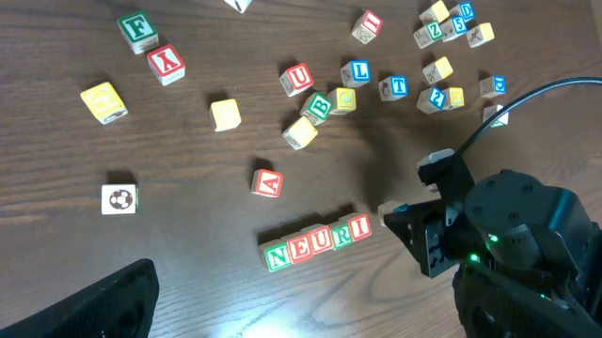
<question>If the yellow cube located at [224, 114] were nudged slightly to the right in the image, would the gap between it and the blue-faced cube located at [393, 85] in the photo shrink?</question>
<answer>yes</answer>
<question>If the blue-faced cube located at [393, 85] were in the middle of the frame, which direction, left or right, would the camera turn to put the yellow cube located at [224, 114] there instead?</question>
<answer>left</answer>
